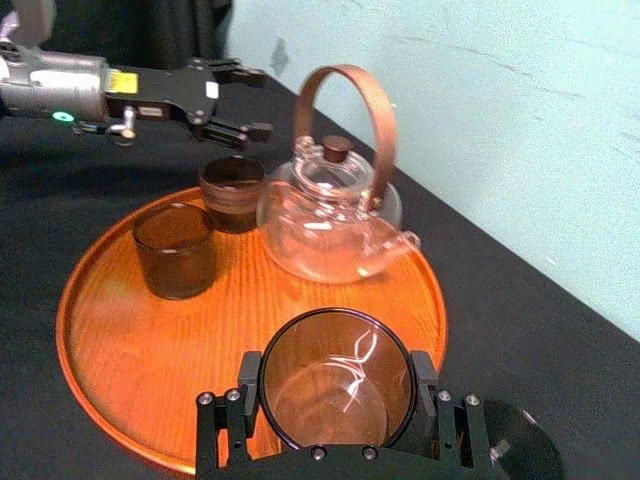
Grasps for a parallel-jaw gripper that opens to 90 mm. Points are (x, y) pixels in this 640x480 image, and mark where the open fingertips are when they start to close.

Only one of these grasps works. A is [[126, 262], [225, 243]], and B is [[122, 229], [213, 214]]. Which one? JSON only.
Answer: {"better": "A", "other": "slips"}

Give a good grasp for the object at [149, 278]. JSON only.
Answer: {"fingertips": [[125, 260], [226, 244]]}

